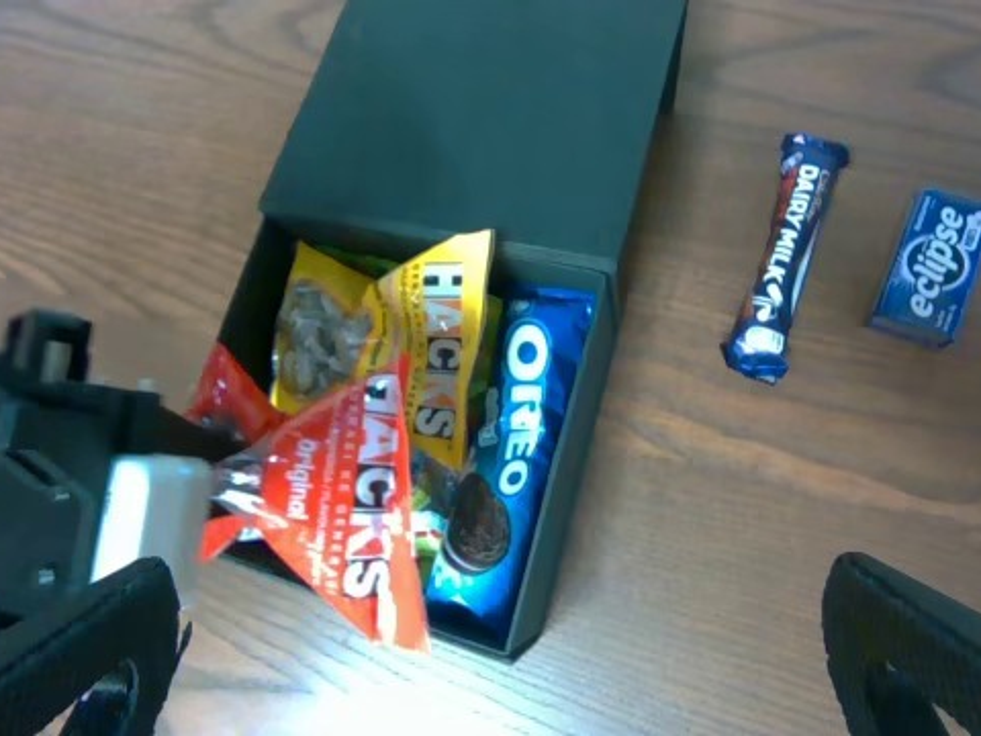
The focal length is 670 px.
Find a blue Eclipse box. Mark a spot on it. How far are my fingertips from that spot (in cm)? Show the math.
Where the fingertips would meet: pixel (489, 608), depth ≈ 9.5 cm
Blue Eclipse box: pixel (920, 305), depth ≈ 33.3 cm
Forward = object depth - fingertip depth = 33.3 - 9.5 = 23.8 cm
Right of the fingertips ≈ 21.8 cm
Down from the fingertips ≈ -6.5 cm
Total distance = √(forward² + right² + down²) = √(23.8² + 21.8² + (-6.5)²) = 32.9 cm
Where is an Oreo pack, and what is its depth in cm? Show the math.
Position in the image: (471, 591)
Edges: (464, 620), (553, 289)
Size in pixels = √((553 - 464)² + (620 - 289)²) = 343 px
True size ≈ 16.9 cm
Depth = focal length · true size / size in pixels = 670 · 16.9 / 343 = 33.0 cm
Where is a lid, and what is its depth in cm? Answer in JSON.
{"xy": [481, 109], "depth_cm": 35.4}
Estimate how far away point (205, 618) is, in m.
0.398
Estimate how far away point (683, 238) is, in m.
0.394
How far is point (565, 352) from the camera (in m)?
0.332
